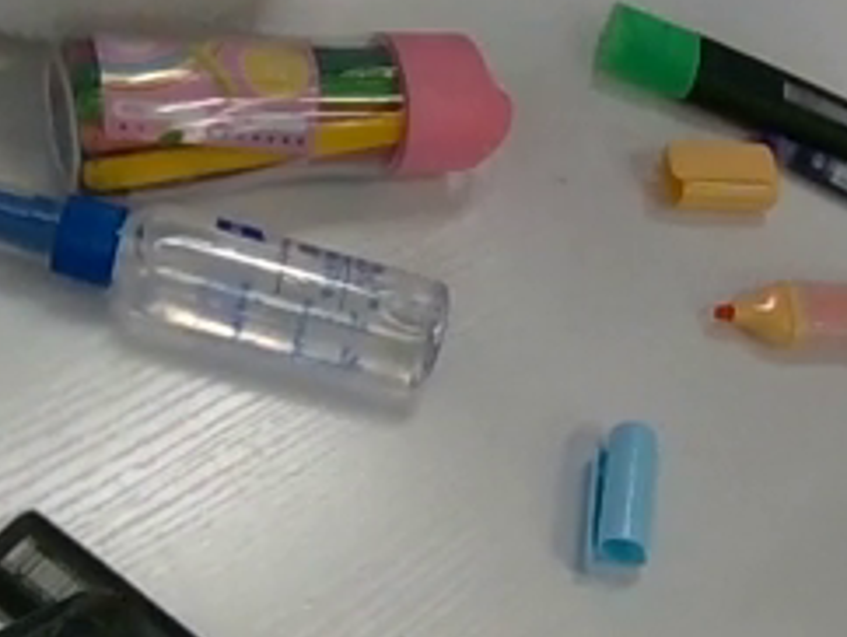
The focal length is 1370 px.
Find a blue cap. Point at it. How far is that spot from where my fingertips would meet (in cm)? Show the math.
Where the fingertips would meet: at (543, 617), depth ≈ 14.9 cm
Blue cap: at (624, 481), depth ≈ 40.4 cm
Forward = object depth - fingertip depth = 40.4 - 14.9 = 25.5 cm
Right of the fingertips ≈ 1.4 cm
Down from the fingertips ≈ -1.2 cm
Distance = √(forward² + right² + down²) = √(25.5² + 1.4² + (-1.2)²) = 25.6 cm
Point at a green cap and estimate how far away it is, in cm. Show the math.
Location: (645, 47)
Edges: (605, 35), (699, 73)
Size in the image = √((699 - 605)² + (73 - 35)²) = 101 px
Physical size ≈ 3.5 cm
Depth = focal length × physical size / size in the image = 1370 × 3.5 / 101 = 47.5 cm
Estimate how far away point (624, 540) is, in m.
0.397
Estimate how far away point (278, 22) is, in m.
0.432
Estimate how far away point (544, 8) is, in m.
0.478
